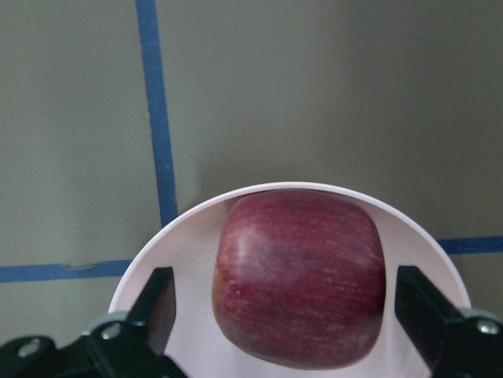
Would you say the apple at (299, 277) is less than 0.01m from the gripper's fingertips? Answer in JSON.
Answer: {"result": false}
